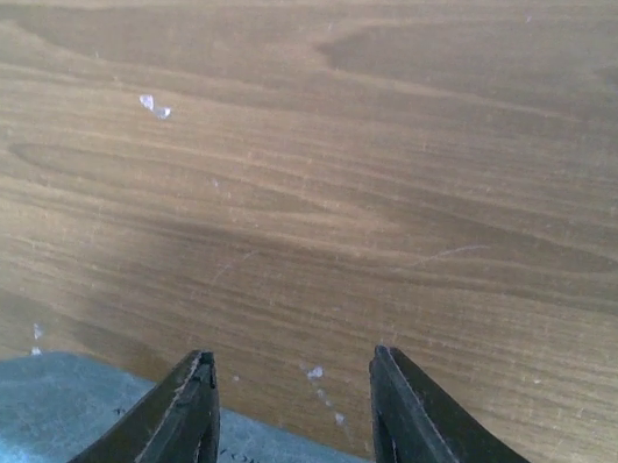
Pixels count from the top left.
The actual distance between the spot at pixel (75, 287) and the spot at pixel (350, 254) is close to 12.2 centimeters.
The spot at pixel (75, 287) appears at a camera distance of 19.8 centimeters.
The picture puts the spot at pixel (350, 254) at a depth of 17.8 centimeters.
The camera sees the spot at pixel (34, 69) at a depth of 22.1 centimeters.
The Euclidean distance from the spot at pixel (34, 69) to the spot at pixel (121, 422) measures 22.1 centimeters.
The depth of the spot at pixel (470, 260) is 17.0 centimeters.
In this photo, of the spot at pixel (121, 422) and the spot at pixel (291, 62), the more distant one is the spot at pixel (291, 62).
